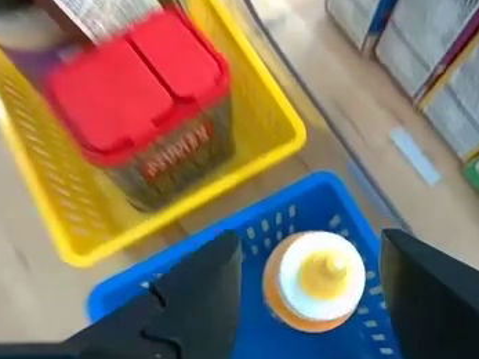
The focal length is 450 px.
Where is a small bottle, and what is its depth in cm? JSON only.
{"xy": [315, 271], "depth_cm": 13.3}
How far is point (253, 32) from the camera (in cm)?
27.8
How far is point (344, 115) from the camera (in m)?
0.264
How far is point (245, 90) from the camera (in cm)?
22.9
